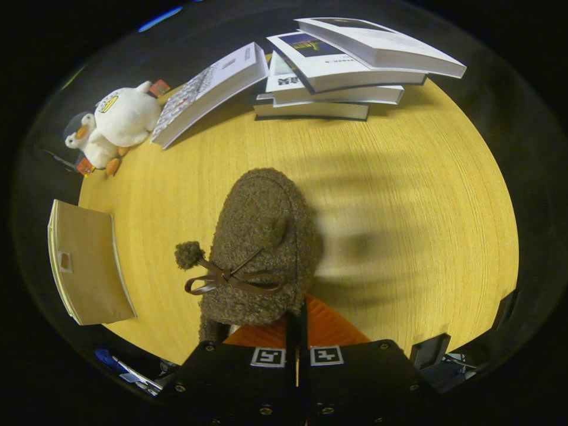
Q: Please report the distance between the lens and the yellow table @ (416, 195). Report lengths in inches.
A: The yellow table @ (416, 195) lies at roughly 7.6 in from the camera.
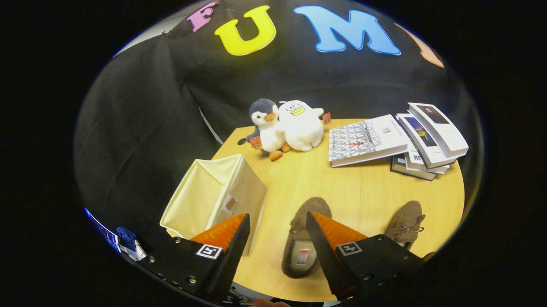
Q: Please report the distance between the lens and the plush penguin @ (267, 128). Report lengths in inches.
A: The plush penguin @ (267, 128) lies at roughly 18.1 in from the camera.
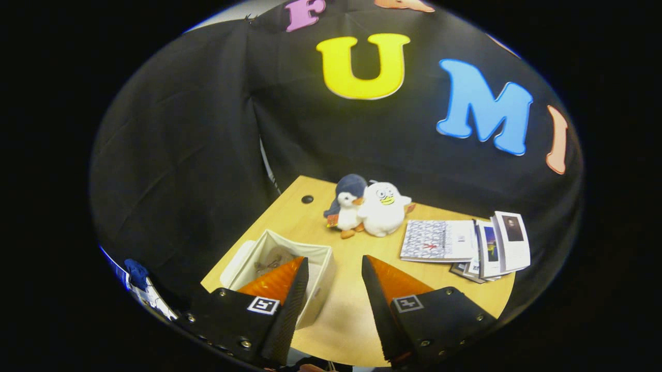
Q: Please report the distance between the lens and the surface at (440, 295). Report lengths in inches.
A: The surface at (440, 295) lies at roughly 2.5 in from the camera.
